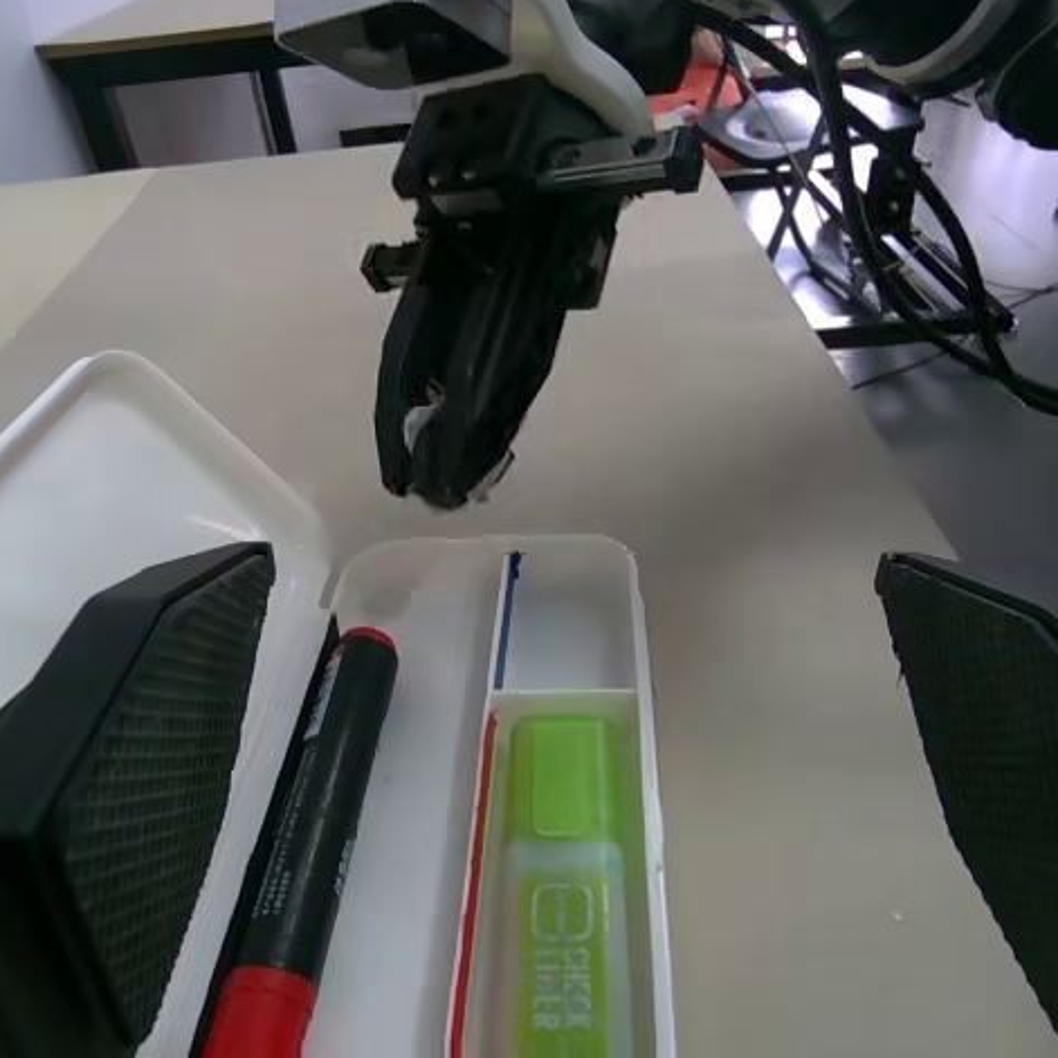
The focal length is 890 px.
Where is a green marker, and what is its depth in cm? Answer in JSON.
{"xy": [567, 935], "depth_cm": 17.2}
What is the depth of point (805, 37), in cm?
26.6
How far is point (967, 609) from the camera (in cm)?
8.5
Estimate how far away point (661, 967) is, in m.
0.172
